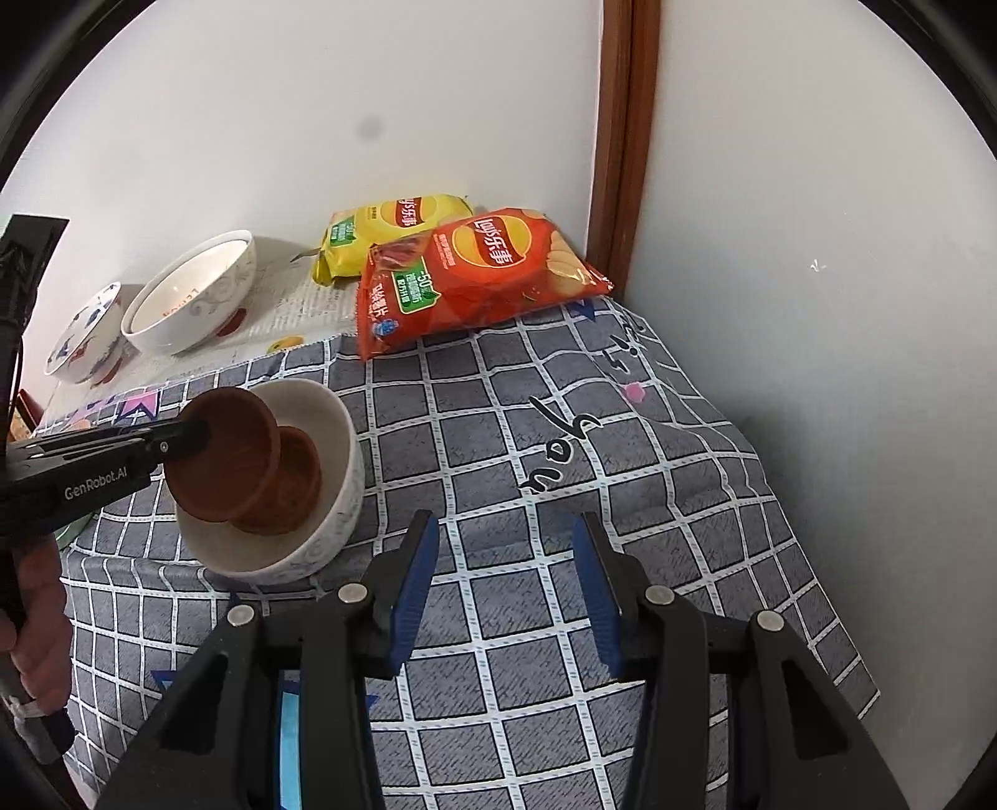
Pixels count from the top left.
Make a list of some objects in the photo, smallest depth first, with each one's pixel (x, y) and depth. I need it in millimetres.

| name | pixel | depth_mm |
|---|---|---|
| white bowl | [233, 553] | 165 |
| red chip bag | [501, 265] | 276 |
| yellow chip bag | [348, 237] | 329 |

